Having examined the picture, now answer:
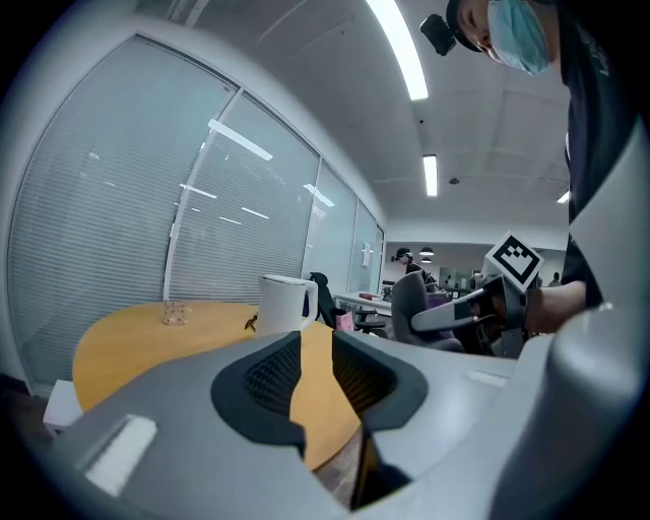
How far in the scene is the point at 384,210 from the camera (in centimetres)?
400.1

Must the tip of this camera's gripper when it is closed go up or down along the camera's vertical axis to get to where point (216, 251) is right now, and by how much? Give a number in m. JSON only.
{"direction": "up", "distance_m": 0.108}

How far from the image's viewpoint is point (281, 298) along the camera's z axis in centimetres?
42.3

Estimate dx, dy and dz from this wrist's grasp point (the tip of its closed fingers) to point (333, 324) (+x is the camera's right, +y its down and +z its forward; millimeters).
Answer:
(77, 554, 1263)

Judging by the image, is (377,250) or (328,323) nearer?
(328,323)

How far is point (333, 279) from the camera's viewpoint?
2.034 m

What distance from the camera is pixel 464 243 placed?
3193mm

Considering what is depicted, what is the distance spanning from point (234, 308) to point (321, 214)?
1.315 meters

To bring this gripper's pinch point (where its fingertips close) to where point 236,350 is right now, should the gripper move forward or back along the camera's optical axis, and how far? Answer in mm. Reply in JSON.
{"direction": "back", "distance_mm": 36}

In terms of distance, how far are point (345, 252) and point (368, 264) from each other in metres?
1.057

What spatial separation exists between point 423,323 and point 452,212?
4918 millimetres

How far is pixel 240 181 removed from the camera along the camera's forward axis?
36.80 inches

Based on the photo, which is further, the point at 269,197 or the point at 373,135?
the point at 373,135

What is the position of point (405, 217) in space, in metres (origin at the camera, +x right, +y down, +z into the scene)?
(2.366, -1.229, 4.087)

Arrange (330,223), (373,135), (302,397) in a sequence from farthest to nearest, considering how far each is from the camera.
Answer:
(373,135)
(330,223)
(302,397)

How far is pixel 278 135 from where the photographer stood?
1132 millimetres

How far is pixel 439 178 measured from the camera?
277.4 cm

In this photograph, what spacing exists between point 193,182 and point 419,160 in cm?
362.5

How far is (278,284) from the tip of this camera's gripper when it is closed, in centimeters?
34.2

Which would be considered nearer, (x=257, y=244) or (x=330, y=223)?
(x=257, y=244)

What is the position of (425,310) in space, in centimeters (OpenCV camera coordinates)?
(13.6, 6.9, 18.1)

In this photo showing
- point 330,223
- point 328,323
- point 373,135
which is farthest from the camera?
point 373,135

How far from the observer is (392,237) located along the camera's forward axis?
13.776 ft

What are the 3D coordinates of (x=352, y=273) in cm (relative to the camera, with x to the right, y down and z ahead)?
(47.3, 23.1, 252.2)

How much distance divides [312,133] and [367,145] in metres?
1.523

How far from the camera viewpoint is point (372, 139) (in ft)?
7.608

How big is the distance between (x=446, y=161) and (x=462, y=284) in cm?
342.4
